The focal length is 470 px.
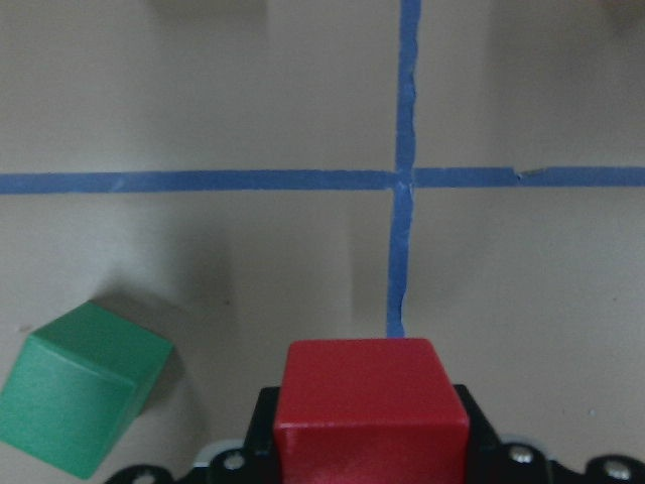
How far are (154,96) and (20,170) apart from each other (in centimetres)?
7.4

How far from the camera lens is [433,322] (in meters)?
0.241

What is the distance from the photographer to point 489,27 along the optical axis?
0.720ft

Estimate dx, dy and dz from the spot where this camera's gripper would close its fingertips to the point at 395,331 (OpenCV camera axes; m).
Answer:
(0.024, -0.012, 0.081)

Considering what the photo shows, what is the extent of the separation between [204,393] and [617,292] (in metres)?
0.220

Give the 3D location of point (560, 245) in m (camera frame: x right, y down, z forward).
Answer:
(0.119, 0.001, 0.237)

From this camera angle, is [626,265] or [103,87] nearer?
[103,87]

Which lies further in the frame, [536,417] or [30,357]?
[536,417]

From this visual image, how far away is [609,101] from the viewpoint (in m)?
0.226

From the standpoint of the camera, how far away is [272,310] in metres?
0.237

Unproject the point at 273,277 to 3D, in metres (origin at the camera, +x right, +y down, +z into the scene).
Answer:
(-0.026, 0.017, 0.235)

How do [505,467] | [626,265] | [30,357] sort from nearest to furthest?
[505,467]
[30,357]
[626,265]

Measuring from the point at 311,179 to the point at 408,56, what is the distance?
74mm

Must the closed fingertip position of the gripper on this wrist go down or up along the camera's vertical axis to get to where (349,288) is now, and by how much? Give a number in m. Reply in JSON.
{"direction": "up", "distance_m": 0.035}

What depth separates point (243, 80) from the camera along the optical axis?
0.722 feet

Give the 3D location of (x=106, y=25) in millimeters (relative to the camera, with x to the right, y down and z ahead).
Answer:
(-101, -100, 215)

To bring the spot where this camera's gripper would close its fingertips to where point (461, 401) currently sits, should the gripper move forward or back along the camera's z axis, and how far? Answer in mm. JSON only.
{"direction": "back", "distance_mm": 26}

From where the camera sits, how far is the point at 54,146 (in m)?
0.222

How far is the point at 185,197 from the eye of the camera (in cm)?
22.8

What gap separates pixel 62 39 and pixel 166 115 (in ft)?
0.188

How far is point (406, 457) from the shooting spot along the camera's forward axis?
0.407 feet

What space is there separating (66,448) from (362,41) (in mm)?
219

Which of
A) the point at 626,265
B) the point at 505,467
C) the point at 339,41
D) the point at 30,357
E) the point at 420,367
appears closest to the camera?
the point at 505,467

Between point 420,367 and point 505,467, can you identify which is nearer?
point 505,467

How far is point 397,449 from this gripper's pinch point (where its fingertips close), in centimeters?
3.8

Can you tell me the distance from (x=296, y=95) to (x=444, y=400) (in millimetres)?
154

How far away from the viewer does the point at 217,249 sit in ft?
0.760
